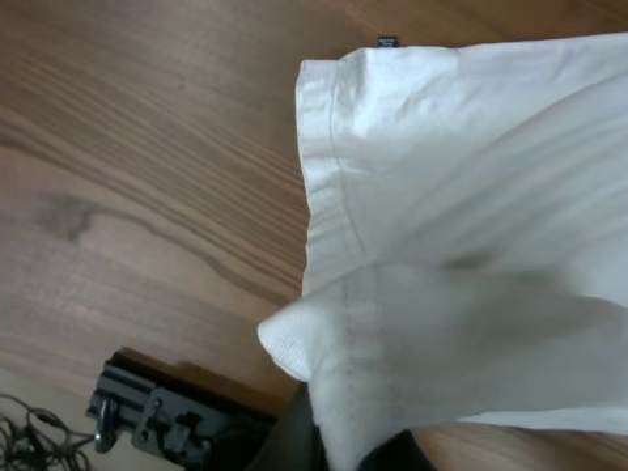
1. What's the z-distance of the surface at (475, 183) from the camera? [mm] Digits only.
334
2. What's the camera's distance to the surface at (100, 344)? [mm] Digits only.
410
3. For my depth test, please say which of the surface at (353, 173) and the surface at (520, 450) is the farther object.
surface at (520, 450)
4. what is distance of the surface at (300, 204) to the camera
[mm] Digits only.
376
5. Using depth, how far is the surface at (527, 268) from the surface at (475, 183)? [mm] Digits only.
82
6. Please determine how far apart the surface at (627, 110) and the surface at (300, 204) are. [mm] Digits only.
276
